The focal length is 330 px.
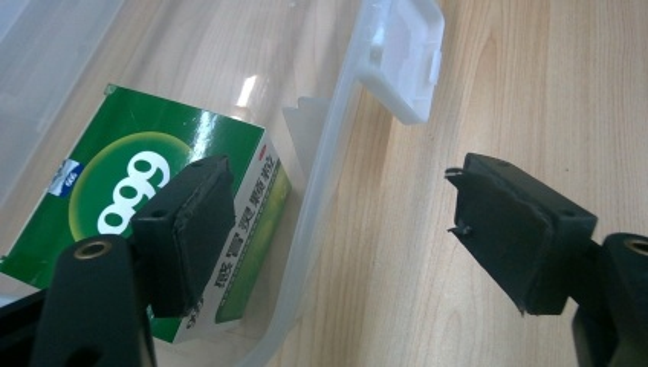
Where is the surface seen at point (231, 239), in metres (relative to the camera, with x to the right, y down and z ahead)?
(-0.035, 0.021, 0.124)

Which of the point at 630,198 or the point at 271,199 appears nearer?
the point at 271,199

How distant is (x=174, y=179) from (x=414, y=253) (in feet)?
0.473

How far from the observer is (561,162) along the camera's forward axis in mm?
204

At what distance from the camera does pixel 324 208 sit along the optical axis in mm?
203

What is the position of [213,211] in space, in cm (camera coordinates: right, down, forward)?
(-3.0, 0.8, 9.0)

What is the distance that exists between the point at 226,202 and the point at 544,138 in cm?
20.6

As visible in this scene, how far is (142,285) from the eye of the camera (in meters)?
0.071

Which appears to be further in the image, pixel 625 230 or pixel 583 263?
pixel 625 230

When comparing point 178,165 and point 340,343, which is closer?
point 178,165

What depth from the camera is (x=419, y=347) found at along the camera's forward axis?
176 mm

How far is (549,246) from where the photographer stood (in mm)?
70

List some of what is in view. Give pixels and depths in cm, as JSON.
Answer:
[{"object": "carton", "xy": [98, 184], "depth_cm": 12.9}]

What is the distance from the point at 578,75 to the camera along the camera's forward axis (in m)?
0.224

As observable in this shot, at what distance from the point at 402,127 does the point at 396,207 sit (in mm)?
54

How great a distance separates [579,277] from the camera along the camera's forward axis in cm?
7.1

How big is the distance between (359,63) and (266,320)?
0.142 meters

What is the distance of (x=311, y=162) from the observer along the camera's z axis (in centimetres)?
21.3
